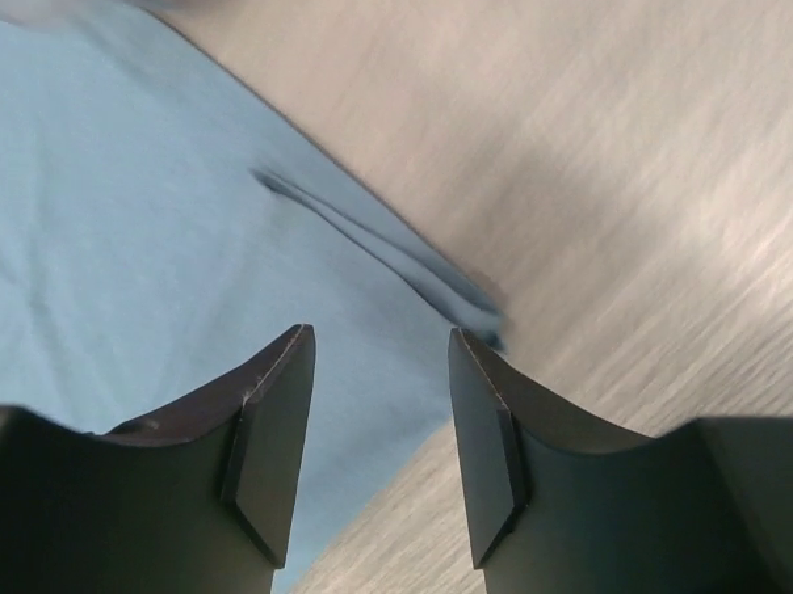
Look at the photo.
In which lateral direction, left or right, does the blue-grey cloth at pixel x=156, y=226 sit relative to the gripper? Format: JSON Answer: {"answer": "left"}
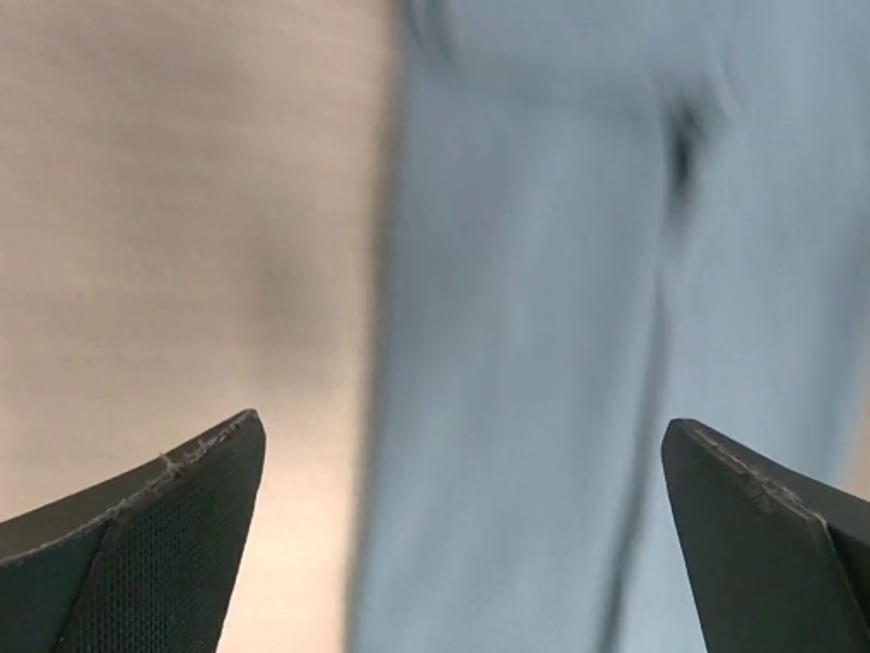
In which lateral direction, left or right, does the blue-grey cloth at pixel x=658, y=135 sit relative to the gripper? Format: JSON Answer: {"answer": "right"}
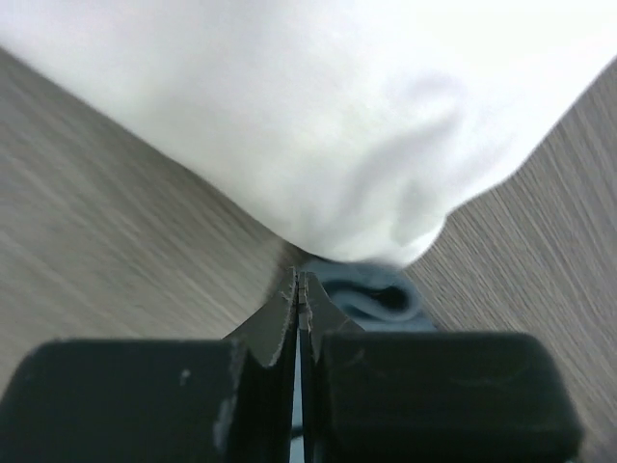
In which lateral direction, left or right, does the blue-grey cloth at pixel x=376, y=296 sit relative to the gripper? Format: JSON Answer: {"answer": "right"}
